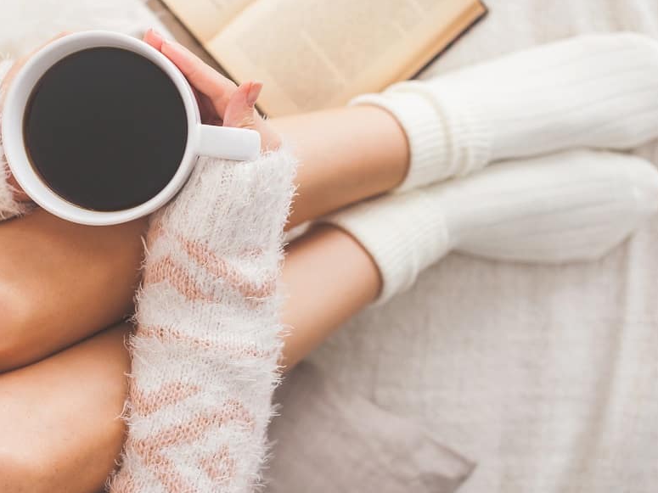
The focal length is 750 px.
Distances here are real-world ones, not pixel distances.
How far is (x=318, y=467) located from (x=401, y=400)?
0.15 metres

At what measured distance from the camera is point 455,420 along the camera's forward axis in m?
0.93

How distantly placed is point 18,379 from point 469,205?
528 millimetres

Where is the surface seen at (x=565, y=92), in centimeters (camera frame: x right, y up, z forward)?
(28, 18, 90)

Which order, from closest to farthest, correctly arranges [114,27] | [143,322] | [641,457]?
[143,322] < [114,27] < [641,457]

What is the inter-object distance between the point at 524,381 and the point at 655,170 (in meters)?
0.30

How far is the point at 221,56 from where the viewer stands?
2.85ft

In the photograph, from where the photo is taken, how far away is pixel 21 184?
53cm

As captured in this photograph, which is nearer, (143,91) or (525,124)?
(143,91)

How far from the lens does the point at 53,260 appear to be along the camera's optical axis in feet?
2.02

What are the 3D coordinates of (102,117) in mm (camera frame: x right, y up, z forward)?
(-170, 97, 547)

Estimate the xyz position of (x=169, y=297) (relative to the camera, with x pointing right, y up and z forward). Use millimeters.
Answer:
(-136, -43, 632)

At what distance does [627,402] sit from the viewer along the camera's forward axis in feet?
3.04

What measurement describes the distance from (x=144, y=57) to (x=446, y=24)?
0.50m

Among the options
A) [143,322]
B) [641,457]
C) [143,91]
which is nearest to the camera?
[143,91]

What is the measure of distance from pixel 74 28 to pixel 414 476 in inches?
23.9

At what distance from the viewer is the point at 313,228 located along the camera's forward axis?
87 centimetres

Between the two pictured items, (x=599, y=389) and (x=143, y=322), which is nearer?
(x=143, y=322)

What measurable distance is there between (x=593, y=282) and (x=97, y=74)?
667 mm

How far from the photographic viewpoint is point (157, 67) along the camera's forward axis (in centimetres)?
53

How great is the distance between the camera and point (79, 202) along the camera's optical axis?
0.55 metres

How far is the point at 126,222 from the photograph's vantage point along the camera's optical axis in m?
0.65

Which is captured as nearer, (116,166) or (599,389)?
(116,166)
